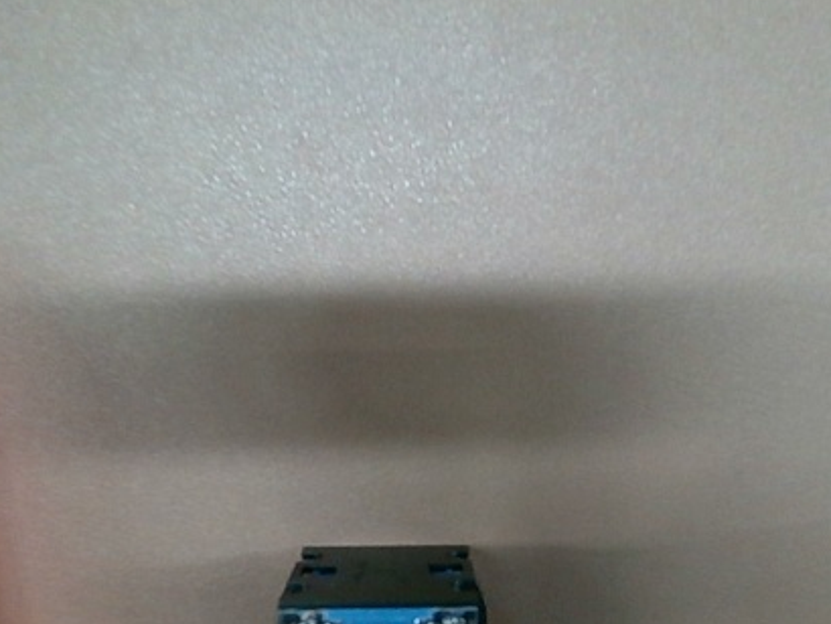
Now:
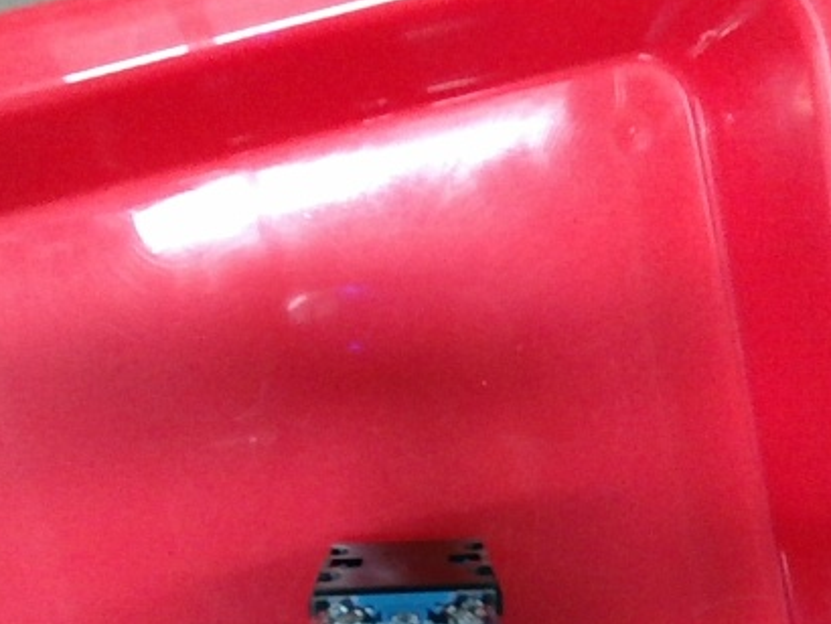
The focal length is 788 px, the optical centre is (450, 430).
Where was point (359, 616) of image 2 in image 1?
moved
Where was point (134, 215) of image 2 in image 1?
out of view
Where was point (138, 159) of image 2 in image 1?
out of view
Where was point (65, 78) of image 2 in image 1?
out of view
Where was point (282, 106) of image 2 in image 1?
out of view
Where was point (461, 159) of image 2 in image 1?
out of view
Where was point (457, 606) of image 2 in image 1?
moved
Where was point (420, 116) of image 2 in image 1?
out of view
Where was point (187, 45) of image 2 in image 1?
out of view
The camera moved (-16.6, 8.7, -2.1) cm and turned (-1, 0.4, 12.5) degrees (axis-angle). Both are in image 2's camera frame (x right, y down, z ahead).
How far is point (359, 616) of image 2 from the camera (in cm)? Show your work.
Same point in image 1: it moved, so can't triangulate
Estimated depth ≈ 13.6 cm
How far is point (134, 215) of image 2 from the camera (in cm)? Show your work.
Same point in image 1: out of view, so can't triangulate
Estimated depth ≈ 15.1 cm
